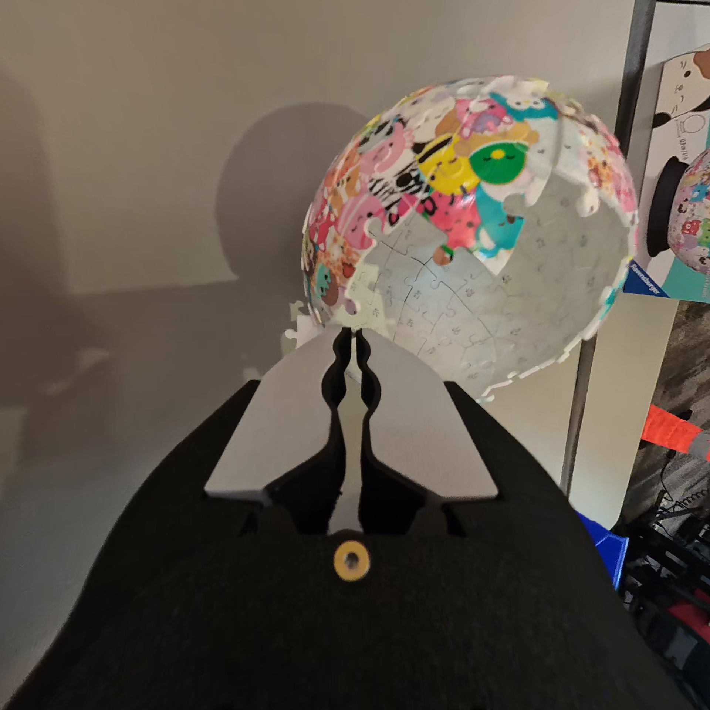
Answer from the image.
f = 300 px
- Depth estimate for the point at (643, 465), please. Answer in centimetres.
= 230.2
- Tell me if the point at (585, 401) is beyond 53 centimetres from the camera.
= no
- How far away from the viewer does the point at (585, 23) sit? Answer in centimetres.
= 20.2
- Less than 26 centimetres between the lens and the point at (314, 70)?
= yes
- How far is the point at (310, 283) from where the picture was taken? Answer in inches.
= 4.6
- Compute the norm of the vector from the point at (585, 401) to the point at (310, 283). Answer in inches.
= 15.6
